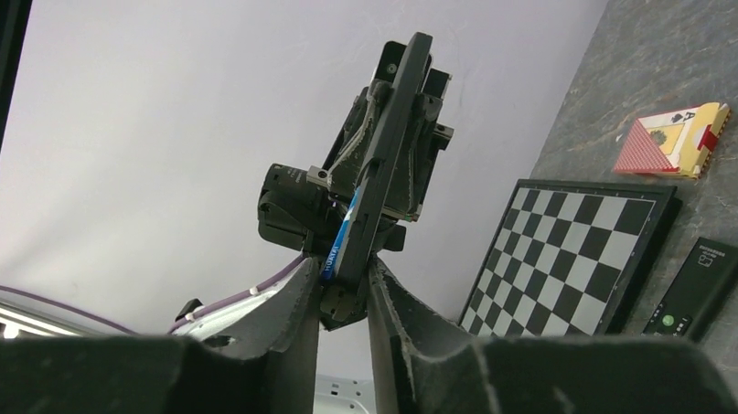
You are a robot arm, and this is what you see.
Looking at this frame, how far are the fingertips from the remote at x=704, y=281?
31.7 cm
